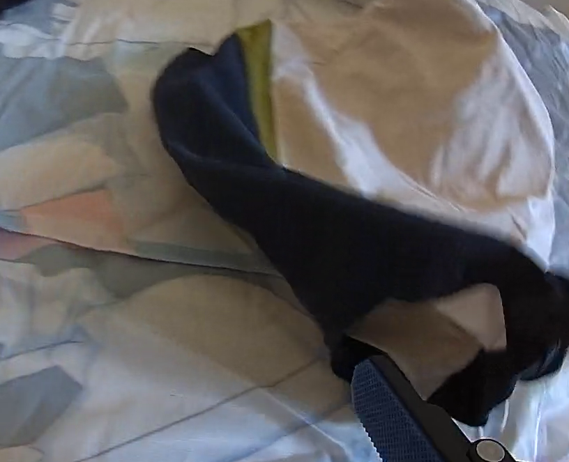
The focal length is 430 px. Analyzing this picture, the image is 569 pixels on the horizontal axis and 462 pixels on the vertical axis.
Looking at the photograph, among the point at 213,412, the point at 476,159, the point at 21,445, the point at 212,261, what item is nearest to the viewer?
the point at 21,445

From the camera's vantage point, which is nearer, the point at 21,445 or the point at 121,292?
the point at 21,445

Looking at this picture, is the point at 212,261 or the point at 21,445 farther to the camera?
the point at 212,261

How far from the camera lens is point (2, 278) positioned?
7.69 inches

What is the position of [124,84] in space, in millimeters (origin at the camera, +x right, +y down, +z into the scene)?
(-117, -113, 295)

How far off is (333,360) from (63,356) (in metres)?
0.14

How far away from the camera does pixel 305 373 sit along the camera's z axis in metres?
0.23

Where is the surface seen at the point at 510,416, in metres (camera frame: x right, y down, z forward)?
(0.171, 0.126, 0.256)

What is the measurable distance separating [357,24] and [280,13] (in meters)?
0.10

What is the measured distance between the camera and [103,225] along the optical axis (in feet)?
0.77

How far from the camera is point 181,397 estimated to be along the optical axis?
7.92 inches

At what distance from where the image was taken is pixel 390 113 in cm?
31.7

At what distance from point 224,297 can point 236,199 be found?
58 mm

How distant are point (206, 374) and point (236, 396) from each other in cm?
1.9

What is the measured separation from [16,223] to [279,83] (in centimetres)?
20.7

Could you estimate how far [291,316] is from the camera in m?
0.25

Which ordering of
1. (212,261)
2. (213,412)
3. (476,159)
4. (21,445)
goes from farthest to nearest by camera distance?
(476,159), (212,261), (213,412), (21,445)

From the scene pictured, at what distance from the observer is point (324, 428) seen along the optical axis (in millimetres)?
218

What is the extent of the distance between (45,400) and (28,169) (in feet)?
0.49

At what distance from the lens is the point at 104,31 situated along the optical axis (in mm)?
329

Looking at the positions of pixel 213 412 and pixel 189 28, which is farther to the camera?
pixel 189 28

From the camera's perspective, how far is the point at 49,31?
1.048 feet

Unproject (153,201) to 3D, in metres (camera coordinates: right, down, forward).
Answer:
(-0.080, -0.019, 0.254)
